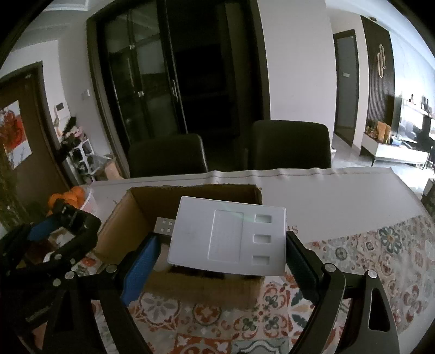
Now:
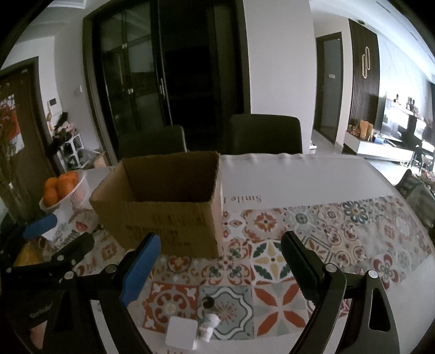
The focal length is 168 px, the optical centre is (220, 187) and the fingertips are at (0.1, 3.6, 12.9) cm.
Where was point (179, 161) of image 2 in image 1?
[204, 194]
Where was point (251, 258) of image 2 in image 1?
[289, 306]
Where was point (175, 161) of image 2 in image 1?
[199, 194]
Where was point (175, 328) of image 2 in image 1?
out of view
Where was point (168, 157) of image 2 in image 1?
[189, 189]
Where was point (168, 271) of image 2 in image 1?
[194, 323]
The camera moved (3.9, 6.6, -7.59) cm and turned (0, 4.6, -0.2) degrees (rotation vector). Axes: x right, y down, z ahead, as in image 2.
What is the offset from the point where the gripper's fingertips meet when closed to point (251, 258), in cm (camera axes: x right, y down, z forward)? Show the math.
In image 1: (289, 306)
Lens distortion: too large to triangulate
Depth ≈ 29.8 cm
Right of the camera ≈ 5.9 cm
Down from the camera ≈ 13.4 cm
Offset = (right, down, depth) - fingertips = (5.9, 13.4, 29.8) - (0.1, 3.6, 12.9) = (5.8, 9.8, 16.9) cm
Is that point where the fingertips would close? no
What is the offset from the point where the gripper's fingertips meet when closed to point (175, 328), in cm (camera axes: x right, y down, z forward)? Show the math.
In image 1: out of view, so can't triangulate
Depth ≈ 17.7 cm
Right of the camera ≈ -6.6 cm
Down from the camera ≈ 20.8 cm
Offset = (right, down, depth) - fingertips = (-6.6, 20.8, 17.7) - (0.1, 3.6, 12.9) = (-6.7, 17.2, 4.8) cm
Is that point where the fingertips would close? no
